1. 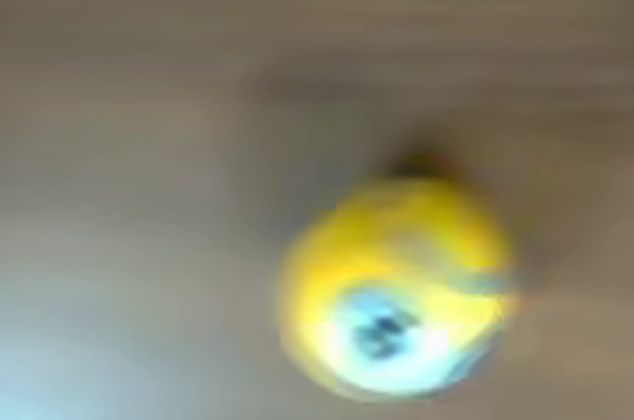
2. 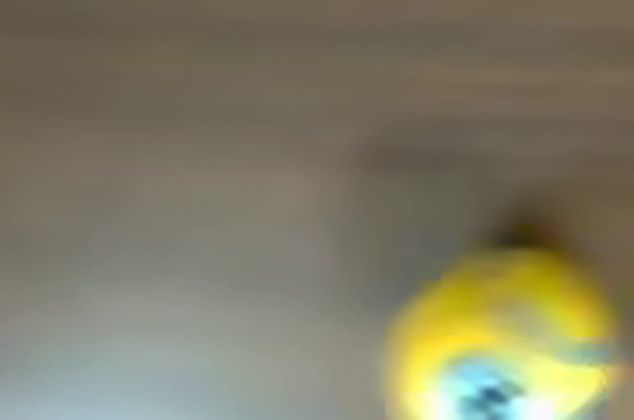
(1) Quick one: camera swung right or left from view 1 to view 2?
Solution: left
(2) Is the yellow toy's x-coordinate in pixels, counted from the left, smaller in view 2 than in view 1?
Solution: no
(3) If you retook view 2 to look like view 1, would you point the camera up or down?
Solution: down
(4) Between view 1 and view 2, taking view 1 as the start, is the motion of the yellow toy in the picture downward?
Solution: yes
